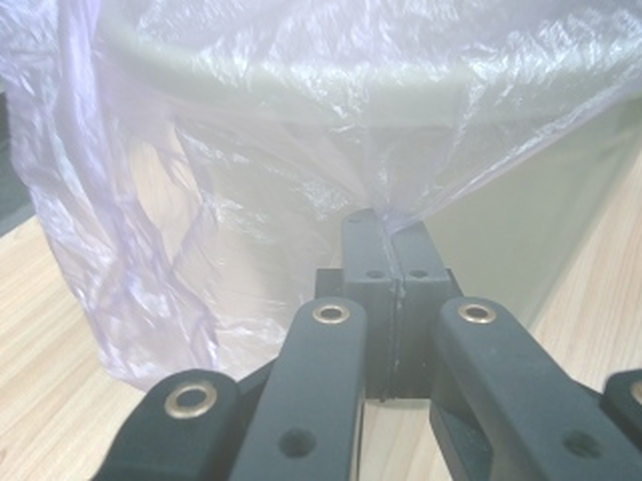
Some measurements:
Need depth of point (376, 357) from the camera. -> about 8.5 cm
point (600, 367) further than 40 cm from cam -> nope
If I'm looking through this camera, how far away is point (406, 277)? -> about 8.3 cm
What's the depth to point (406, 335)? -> about 8.5 cm
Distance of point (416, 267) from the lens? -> about 8.7 cm
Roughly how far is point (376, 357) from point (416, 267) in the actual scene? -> about 2.0 cm
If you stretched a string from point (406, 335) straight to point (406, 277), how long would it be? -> about 1.2 cm
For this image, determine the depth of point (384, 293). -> about 8.4 cm
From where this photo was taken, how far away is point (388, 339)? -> about 8.6 cm
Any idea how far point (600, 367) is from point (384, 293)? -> about 22.2 cm
